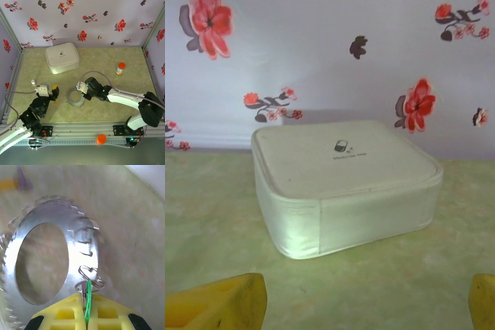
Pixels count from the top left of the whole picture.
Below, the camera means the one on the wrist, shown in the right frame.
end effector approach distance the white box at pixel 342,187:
0.245 metres
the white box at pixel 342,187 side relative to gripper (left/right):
left
